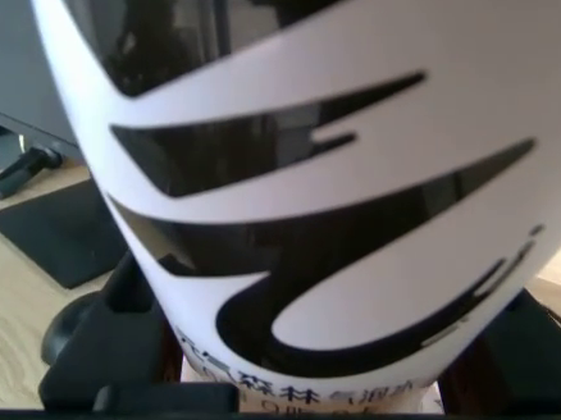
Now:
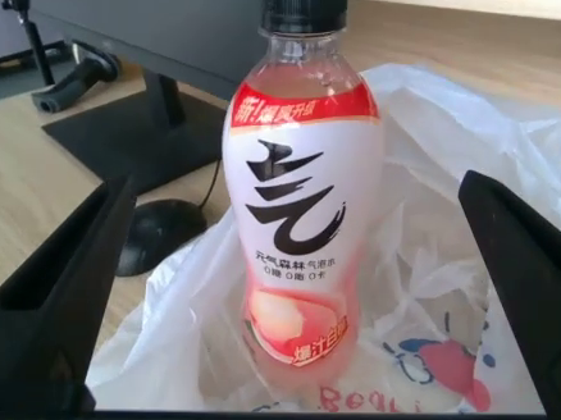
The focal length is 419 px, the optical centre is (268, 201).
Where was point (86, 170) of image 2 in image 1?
[30, 262]
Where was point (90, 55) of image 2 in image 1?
[36, 145]
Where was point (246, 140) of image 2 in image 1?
moved
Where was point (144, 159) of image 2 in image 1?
[87, 249]
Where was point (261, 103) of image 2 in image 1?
moved
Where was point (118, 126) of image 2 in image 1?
[62, 215]
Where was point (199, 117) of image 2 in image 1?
hidden
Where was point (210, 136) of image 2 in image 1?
hidden
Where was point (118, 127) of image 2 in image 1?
[62, 216]
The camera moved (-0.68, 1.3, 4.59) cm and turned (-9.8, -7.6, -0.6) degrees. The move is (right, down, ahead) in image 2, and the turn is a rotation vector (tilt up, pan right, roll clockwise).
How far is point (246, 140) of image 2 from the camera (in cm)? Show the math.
In image 1: it moved, so can't triangulate
Depth ≈ 15.1 cm
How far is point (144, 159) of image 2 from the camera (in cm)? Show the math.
In image 1: (87, 249)
Lens distortion: small
Without the rotation = (87, 249) rotated by (9.8, 7.6, 0.6) degrees = (150, 175)
Disparity in y = 175 - 159 = 16 px
Pixels from centre = 175 - 201 = -26 px
Depth = (focal length × move down - pixels from centre × move ahead) / disparity = (419 × 1.3 - (-26) × 4.59) / 16 = (544.7 - (-119.34)) / 16 = 664.04 / 16 = 41.5 cm
